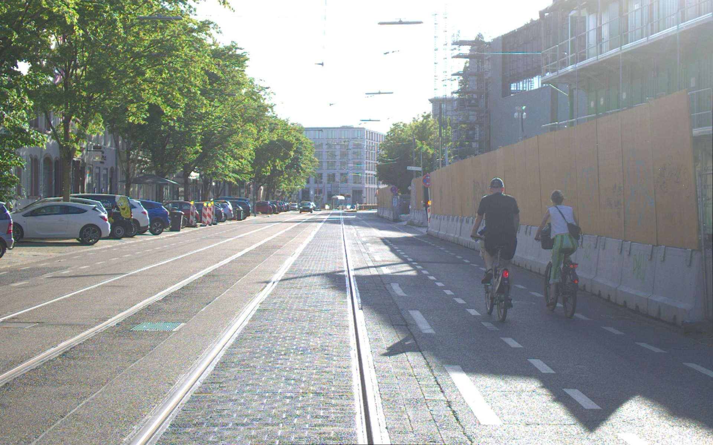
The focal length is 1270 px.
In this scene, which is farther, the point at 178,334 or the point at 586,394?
the point at 178,334

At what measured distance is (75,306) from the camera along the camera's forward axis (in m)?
17.6

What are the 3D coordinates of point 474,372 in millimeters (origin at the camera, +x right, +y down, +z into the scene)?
(1070, 1370, 11342)

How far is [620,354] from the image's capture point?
1314cm

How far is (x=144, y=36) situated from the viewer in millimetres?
47824

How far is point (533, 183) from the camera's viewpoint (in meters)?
31.0

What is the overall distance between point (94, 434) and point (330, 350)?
4903 millimetres

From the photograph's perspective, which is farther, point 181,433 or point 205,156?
point 205,156

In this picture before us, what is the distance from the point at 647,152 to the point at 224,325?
7428 millimetres

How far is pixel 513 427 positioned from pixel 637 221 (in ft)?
38.6

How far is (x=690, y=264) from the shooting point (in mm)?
16662

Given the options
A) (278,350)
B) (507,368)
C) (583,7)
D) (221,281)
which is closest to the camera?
(507,368)

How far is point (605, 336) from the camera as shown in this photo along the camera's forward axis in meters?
15.2

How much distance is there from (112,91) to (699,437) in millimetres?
38366

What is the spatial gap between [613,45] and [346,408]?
3400 cm

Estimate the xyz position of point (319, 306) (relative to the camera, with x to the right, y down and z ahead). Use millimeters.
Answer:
(-494, 1236, 17902)

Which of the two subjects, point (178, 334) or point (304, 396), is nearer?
point (304, 396)

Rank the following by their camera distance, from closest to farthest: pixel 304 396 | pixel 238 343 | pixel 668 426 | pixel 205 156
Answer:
1. pixel 668 426
2. pixel 304 396
3. pixel 238 343
4. pixel 205 156

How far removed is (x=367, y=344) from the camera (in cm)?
1362

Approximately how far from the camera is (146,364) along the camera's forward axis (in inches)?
458

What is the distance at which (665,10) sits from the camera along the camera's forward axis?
36503 mm

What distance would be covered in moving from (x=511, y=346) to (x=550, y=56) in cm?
3990

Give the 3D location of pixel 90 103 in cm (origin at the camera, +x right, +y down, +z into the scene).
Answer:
(-934, -405, 4512)
